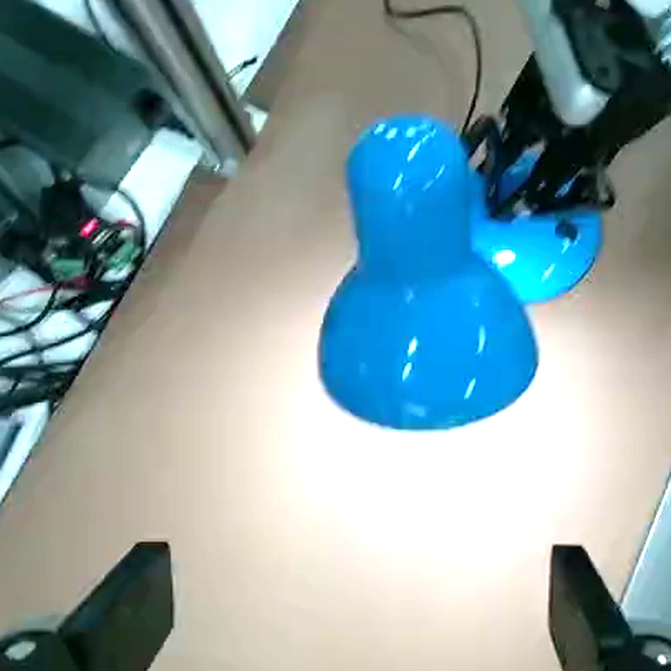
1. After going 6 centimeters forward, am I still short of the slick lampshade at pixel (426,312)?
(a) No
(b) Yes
(b)
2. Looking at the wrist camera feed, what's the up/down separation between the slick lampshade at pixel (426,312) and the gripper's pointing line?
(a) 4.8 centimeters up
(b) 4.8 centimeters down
(a)
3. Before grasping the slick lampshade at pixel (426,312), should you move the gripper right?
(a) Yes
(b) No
(a)
